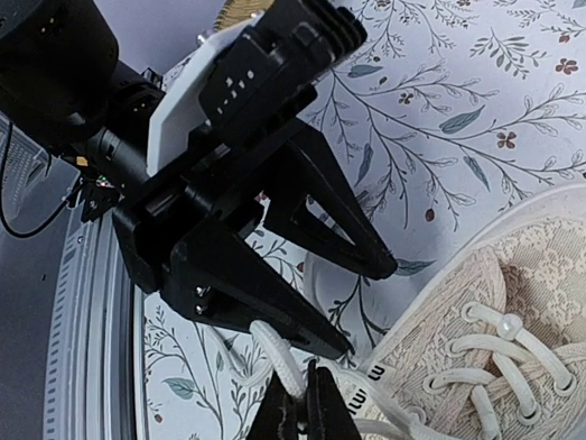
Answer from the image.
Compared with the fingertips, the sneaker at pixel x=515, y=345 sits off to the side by 76 millimetres to the right.
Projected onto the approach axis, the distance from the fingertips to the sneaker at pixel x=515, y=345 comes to 15 millimetres.
